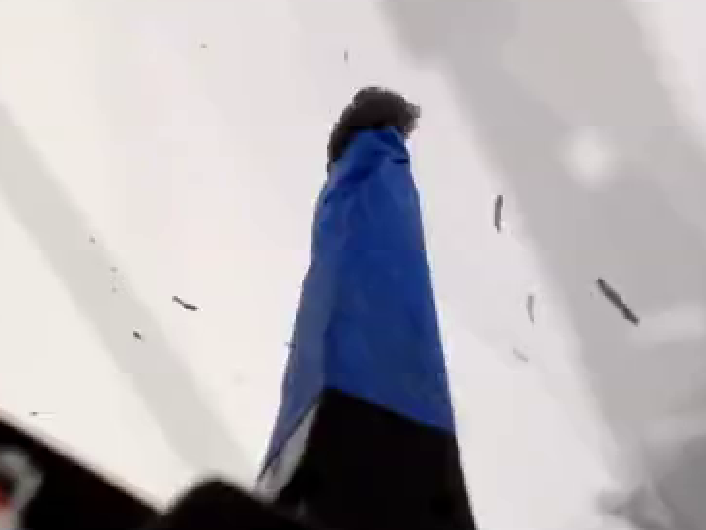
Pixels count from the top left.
- what is distance of point <590, 416> to the camera
Round it. Don't use digits.
- twenty-nine centimetres
- I want to know how far point <320, 105> is from the camera. Round it. Don't use digits.
- twenty-nine centimetres
- Given 40 centimetres, is point <660, 99> nearer the camera than that?
- yes
